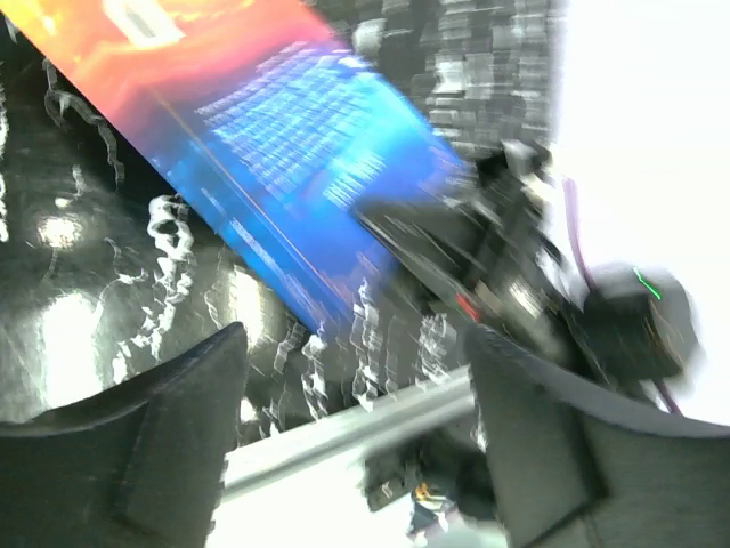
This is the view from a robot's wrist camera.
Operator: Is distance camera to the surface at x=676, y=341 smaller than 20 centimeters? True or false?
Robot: false
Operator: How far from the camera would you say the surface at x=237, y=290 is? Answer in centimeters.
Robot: 34.6
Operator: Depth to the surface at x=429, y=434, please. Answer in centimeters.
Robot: 52.7
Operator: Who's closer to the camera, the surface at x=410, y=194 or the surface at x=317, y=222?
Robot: surface at x=317, y=222
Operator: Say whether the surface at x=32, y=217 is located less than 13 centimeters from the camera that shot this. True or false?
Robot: false
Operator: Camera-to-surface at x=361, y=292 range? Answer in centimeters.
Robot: 24.2
